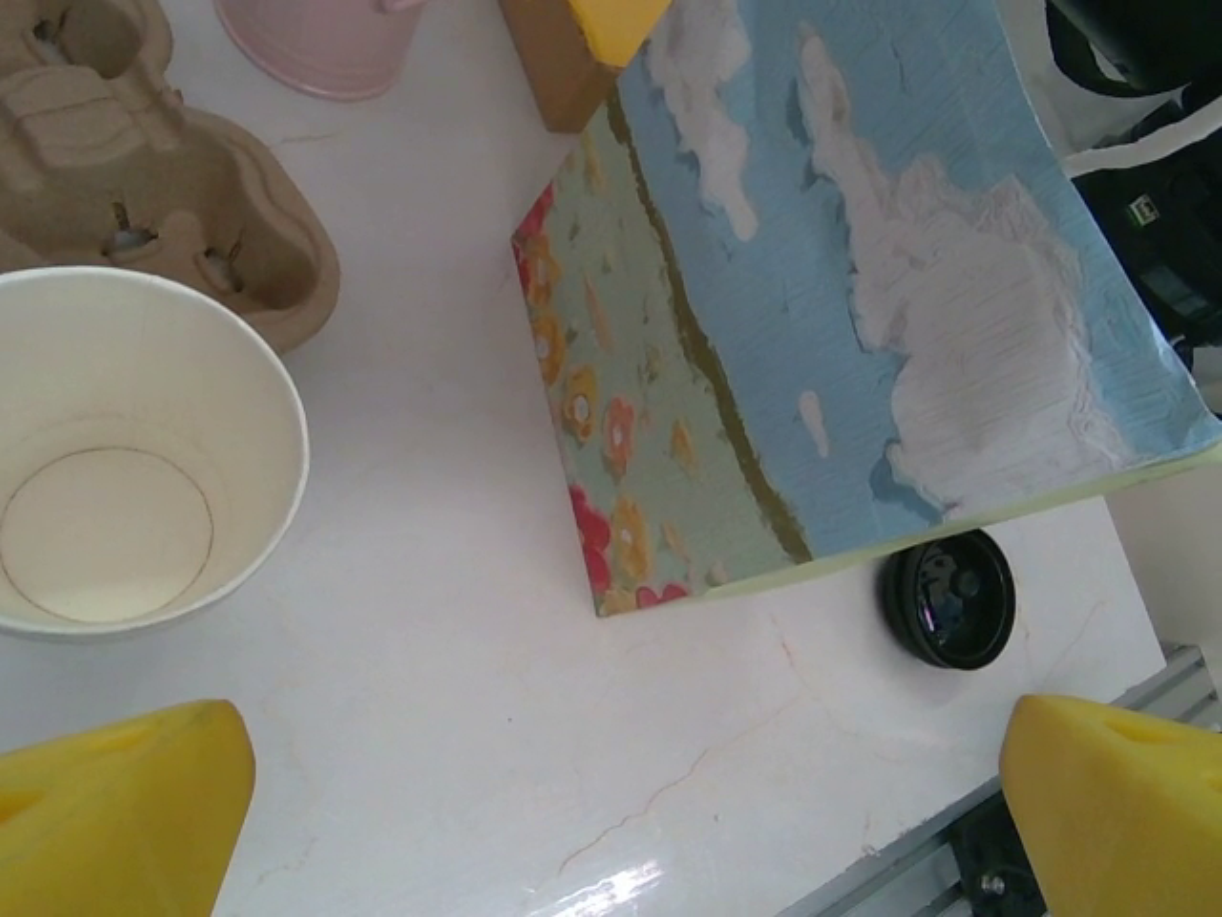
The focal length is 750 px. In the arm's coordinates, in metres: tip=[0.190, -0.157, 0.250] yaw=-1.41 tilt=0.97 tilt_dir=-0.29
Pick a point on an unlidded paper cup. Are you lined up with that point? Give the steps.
Unlidded paper cup: pixel (155, 447)
Spot straight below the gripper: (285, 754)
Offset right in the picture ≈ -0.064 m
Offset up in the picture ≈ 0.099 m
Picture right, in the arm's axes = (cos(yaw), sin(yaw)) = (cos(-1.41), sin(-1.41)) = (0.160, -0.987)
Picture up, in the arm's axes = (-sin(yaw), cos(yaw)) = (0.987, 0.160)
Move = offset right · picture right + offset up · picture up = -0.064 · (0.160, -0.987) + 0.099 · (0.987, 0.160) = (0.087, 0.079) m
Goal = tip + move = (0.190, -0.157) + (0.087, 0.079) = (0.277, -0.078) m
Distance to move = √(0.087² + 0.079²) = 0.118 m
Lined up (within 0.02 m)? 0.118 ≥ 0.02, so no
